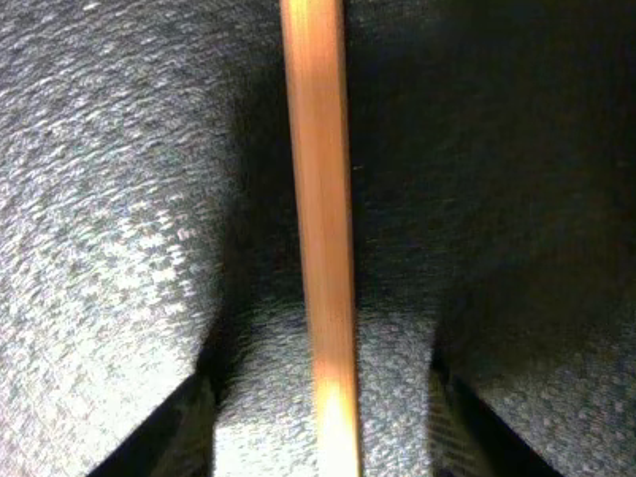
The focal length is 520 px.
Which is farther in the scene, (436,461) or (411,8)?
(436,461)

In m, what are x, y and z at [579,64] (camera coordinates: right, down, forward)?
(0.040, -0.027, 0.077)

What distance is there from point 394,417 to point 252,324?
3.3 cm

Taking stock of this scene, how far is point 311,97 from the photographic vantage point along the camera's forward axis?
0.078m

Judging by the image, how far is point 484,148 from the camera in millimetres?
82

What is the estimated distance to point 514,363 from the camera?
9.5cm

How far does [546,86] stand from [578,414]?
0.205 feet

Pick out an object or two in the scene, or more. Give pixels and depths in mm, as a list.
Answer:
- stick (319, 181): 83 mm

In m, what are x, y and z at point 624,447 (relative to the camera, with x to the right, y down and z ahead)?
(0.060, 0.041, 0.101)

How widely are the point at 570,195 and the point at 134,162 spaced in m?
0.072

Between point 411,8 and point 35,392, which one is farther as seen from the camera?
point 35,392

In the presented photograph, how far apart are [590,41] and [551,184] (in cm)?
2.2

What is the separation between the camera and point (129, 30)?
0.077 meters

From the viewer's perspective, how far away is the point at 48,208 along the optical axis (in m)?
0.087

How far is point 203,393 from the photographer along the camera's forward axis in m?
0.090

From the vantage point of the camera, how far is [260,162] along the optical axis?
8.4 centimetres

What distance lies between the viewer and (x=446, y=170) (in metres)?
0.083

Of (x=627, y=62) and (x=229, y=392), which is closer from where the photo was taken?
(x=627, y=62)
